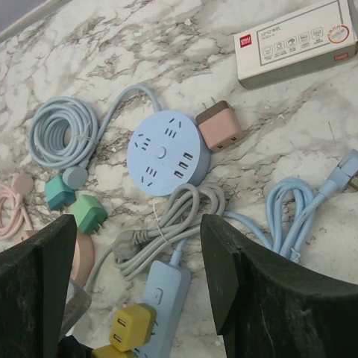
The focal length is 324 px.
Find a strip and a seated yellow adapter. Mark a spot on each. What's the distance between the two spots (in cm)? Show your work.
Strip: at (162, 298), depth ≈ 37.3 cm
Seated yellow adapter: at (131, 326), depth ≈ 33.8 cm
Difference in the image plane ≈ 3.8 cm
Depth difference = 37.3 - 33.8 = 3.5 cm
Total distance = √(difference in the image plane² + depth difference²) = √(3.8² + 3.5²) = 5.2 cm
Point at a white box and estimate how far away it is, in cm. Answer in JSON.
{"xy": [298, 40], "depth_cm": 31.8}
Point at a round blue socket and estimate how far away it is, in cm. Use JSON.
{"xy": [167, 153], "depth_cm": 39.6}
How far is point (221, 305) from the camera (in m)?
0.110
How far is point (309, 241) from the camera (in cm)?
32.1
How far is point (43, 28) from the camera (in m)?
0.638
